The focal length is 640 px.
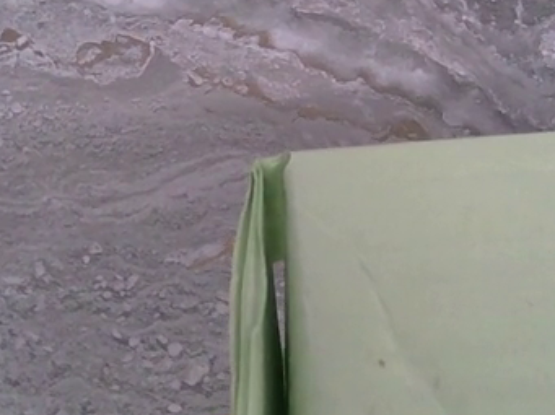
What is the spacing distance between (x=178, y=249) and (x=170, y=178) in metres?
0.020

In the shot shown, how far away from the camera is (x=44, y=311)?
0.150m

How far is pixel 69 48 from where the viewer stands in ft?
0.602

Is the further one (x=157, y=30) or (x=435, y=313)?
(x=157, y=30)

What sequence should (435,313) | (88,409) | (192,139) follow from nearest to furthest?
(435,313) < (88,409) < (192,139)

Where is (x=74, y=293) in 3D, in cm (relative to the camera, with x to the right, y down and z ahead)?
(-4.9, 2.1, 15.2)

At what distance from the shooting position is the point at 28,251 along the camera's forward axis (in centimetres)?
15.6

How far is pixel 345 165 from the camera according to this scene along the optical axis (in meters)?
0.063

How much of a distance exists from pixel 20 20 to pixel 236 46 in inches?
2.49

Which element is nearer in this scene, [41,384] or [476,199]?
[476,199]

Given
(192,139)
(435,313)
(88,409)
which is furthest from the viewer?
(192,139)

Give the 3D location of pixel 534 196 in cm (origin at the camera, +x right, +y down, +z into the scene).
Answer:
(2.3, -0.1, 5.6)

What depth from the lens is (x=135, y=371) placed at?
146 mm

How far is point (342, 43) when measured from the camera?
19.6cm

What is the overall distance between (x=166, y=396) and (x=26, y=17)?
0.117m

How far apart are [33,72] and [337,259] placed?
14.9cm

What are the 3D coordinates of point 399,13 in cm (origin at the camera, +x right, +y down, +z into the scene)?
(3.9, -6.2, 20.4)

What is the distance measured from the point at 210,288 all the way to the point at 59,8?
0.098m

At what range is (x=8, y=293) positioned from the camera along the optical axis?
0.494ft

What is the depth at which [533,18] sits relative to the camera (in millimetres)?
210

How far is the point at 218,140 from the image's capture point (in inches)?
6.91

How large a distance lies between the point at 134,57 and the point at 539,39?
129mm

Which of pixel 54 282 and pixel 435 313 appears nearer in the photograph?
pixel 435 313
